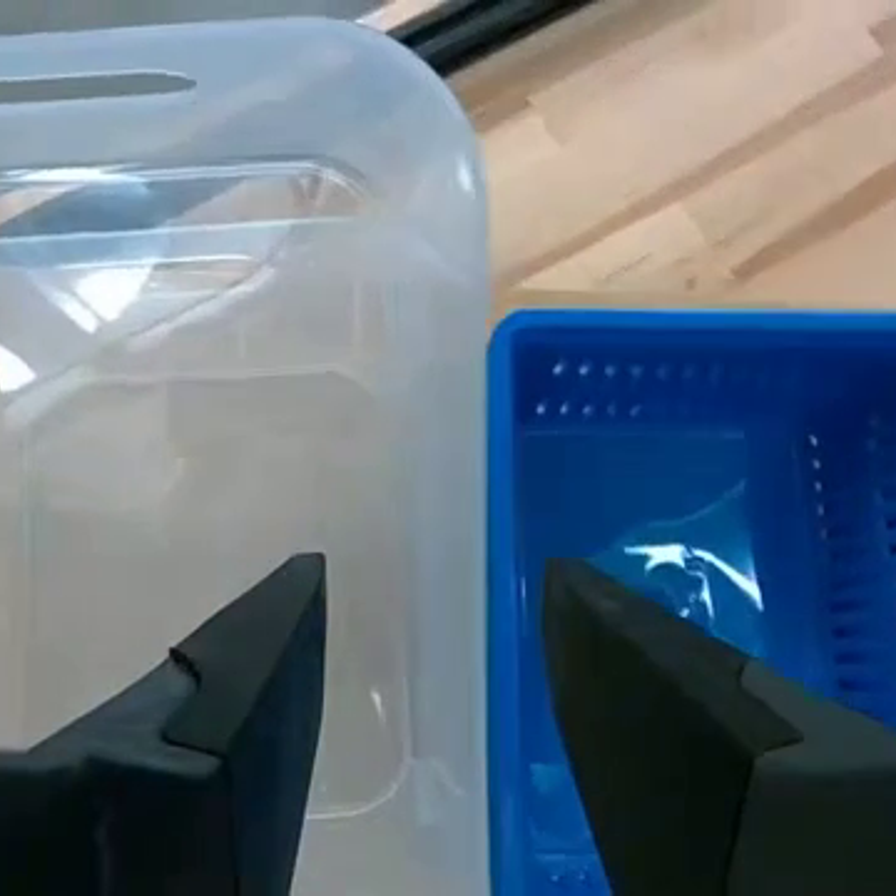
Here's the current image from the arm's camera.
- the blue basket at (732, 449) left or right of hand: right
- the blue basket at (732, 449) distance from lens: 10 inches
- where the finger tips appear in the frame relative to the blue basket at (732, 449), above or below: below
